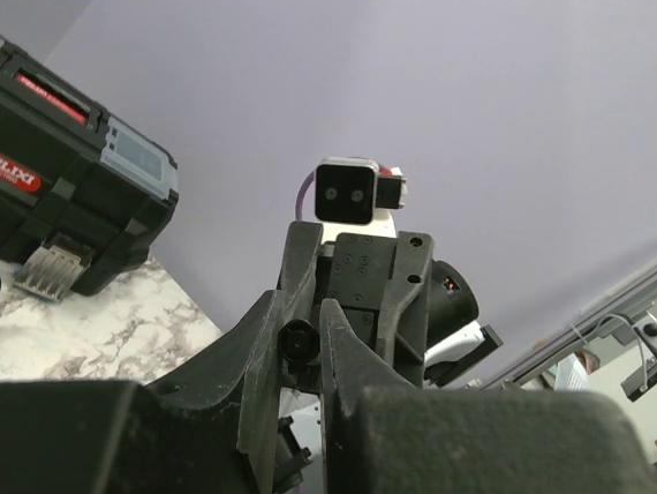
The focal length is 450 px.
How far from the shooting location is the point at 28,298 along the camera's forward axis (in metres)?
0.599

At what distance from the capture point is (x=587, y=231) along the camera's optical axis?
785 mm

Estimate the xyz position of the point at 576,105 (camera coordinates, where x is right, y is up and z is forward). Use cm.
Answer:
(40.6, 23.1, 74.5)

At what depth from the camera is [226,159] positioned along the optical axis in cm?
85.7

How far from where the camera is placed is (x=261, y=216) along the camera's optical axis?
0.872 meters

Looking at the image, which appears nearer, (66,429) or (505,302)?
(66,429)

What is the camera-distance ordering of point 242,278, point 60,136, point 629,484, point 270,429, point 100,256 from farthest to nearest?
point 242,278 > point 100,256 > point 60,136 > point 270,429 > point 629,484

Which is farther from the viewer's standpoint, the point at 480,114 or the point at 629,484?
the point at 480,114

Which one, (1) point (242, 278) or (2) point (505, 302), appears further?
(1) point (242, 278)

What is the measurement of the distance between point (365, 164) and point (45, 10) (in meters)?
0.792

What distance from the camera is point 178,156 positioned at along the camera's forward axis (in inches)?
34.26

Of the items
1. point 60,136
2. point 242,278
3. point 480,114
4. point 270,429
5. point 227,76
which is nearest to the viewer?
point 270,429

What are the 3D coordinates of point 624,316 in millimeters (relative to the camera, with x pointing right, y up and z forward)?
(485, -115, 746)

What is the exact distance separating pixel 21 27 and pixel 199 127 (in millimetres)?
339

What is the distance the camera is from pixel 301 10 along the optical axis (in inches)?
30.63

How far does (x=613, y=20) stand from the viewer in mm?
711

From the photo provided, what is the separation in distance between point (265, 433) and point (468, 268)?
0.781m

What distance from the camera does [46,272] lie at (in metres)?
0.599

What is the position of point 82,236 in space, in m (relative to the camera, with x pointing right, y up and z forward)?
(-0.330, 0.015, 0.593)

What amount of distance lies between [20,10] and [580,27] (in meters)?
0.915

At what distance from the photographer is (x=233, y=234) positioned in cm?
88.8

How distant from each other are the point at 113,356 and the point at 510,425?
2.335 feet

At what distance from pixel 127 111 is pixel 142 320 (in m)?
0.413
